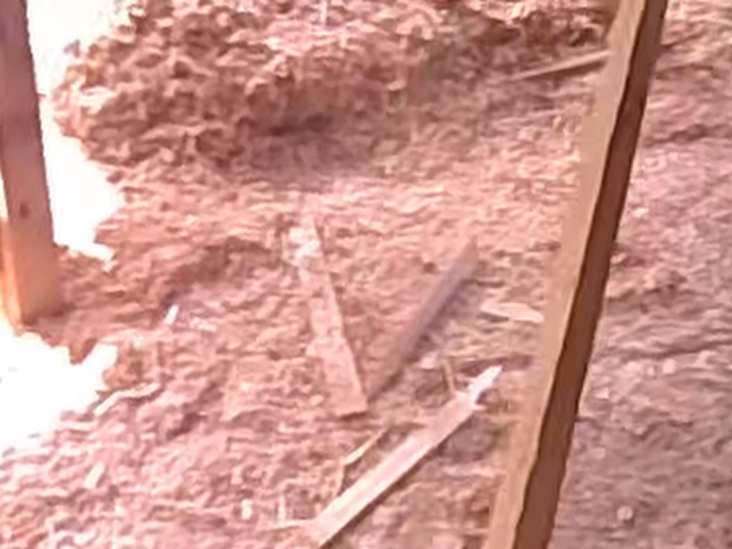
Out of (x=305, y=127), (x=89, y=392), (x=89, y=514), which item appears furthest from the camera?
(x=305, y=127)

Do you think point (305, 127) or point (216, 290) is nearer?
point (216, 290)

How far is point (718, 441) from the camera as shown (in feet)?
3.671

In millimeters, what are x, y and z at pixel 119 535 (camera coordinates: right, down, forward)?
(-188, 200, 1037)

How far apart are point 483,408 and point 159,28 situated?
53.8cm

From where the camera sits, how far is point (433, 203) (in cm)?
141.5

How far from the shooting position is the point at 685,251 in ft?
4.458

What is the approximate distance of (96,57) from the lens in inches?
52.91

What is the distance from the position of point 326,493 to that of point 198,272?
0.285 m

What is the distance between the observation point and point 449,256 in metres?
1.332

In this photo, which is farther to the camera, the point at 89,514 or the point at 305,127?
the point at 305,127

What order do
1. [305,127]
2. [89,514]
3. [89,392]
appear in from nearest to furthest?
[89,514] < [89,392] < [305,127]

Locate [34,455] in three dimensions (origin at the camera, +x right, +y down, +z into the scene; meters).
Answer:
(-0.269, 0.148, 1.109)

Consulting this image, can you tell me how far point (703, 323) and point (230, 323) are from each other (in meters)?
0.457

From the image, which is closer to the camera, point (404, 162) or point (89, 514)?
point (89, 514)

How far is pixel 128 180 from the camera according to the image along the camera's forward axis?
4.346 feet

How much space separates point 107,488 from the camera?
1073 mm

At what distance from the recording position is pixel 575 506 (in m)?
1.054

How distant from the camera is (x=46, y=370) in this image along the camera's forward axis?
1182mm

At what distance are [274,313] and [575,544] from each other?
0.368 meters

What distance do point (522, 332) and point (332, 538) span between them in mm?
314

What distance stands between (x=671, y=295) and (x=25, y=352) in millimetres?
619

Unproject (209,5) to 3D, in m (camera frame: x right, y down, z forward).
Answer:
(-0.166, -0.289, 1.406)
